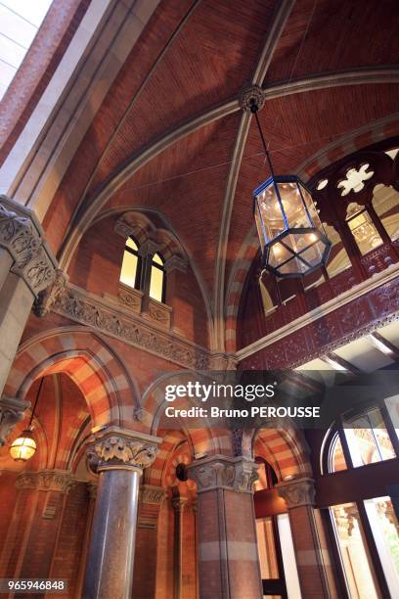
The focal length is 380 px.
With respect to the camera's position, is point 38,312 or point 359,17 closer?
point 38,312

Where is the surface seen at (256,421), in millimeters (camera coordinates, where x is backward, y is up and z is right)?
(-7613, -2465, 1158)

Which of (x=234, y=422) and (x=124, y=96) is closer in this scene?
(x=124, y=96)

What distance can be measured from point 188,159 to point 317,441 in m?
7.03

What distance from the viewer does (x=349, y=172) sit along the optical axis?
8.09m

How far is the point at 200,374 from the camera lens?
25.5 feet

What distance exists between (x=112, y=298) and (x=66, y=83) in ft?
11.5

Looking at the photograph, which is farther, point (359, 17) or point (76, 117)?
point (359, 17)

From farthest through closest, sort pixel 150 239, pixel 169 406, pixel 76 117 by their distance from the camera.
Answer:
pixel 150 239 > pixel 169 406 > pixel 76 117

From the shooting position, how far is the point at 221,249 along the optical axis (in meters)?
9.28

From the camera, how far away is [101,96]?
5309 mm

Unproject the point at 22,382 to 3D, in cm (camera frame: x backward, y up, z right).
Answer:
(-505, -111, -238)

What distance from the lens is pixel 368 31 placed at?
7.00 metres

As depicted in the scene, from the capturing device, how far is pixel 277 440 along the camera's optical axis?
347 inches

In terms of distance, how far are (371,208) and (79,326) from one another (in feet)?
18.8

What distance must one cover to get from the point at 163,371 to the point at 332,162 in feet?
19.0

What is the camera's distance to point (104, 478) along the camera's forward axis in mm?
5375

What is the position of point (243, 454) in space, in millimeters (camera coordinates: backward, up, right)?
(-7070, -2915, 837)

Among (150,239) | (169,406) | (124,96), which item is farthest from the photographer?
(150,239)

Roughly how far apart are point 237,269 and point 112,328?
3855 millimetres

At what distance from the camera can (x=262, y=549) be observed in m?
9.27

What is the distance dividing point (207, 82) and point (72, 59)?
3.00 metres

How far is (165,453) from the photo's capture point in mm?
9750
